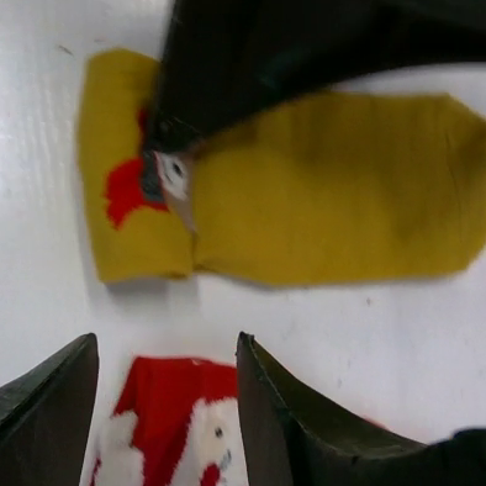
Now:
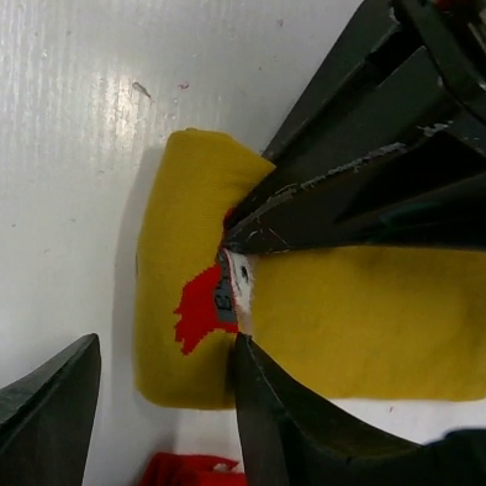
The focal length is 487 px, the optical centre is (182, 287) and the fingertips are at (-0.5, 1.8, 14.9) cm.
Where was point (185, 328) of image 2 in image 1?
[113, 209]
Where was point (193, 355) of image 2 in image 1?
[124, 231]
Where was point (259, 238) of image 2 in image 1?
[172, 131]
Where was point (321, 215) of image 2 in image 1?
[208, 90]
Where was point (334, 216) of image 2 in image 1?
[221, 89]
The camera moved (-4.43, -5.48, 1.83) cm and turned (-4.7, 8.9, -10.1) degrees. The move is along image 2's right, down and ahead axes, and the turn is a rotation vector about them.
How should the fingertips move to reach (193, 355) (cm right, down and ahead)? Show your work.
Match in image 1: (124, 231)
Lens distortion: small
Without the rotation = (124, 231) rotated by (4.7, -8.9, 10.1) degrees = (59, 171)
Disparity in y = 171 − 355 = -184 px
Pixels from centre = 171 − 287 = -116 px
Depth = (focal length × move down − pixels from centre × move ahead) ÷ disparity = (487 × (-5.48) − (-116) × 1.83) ÷ (-184) = (-2668.76 − (-212.28)) ÷ (-184) = -2456.48 ÷ (-184) = 13.4 cm
Right of the camera = (x − centre x) × depth ÷ focal length = (193 − 182) × 13.4 ÷ 487 = 0.3 cm
Down from the camera = (y − centre y) × depth ÷ focal length = (355 − 287) × 13.4 ÷ 487 = 1.9 cm
From the fingertips = (right, down, depth) − fingertips = (0.3, 1.9, 13.4) − (-0.5, 1.8, 14.9) = (0.8, 0.1, -1.5) cm
Between the fingers? maybe
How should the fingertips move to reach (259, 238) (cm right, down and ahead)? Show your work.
Match in image 1: (172, 131)
Lens distortion: small
Without the rotation = (172, 131) rotated by (4.7, -8.9, 10.1) degrees = (127, 78)
Disparity in y = 78 − 238 = -160 px
Pixels from centre = 78 − 287 = -209 px
Depth = (focal length × move down − pixels from centre × move ahead) ÷ disparity = (487 × (-5.48) − (-209) × 1.83) ÷ (-160) = (-2668.76 − (-382.47)) ÷ (-160) = -2286.29 ÷ (-160) = 14.3 cm
Right of the camera = (x − centre x) × depth ÷ focal length = (259 − 182) × 14.3 ÷ 487 = 2.3 cm
Down from the camera = (y − centre y) × depth ÷ focal length = (238 − 287) × 14.3 ÷ 487 = -1.4 cm
From the fingertips = (right, down, depth) − fingertips = (2.3, -1.4, 14.3) − (-0.5, 1.8, 14.9) = (2.8, -3.2, -0.6) cm
Between the fingers? no
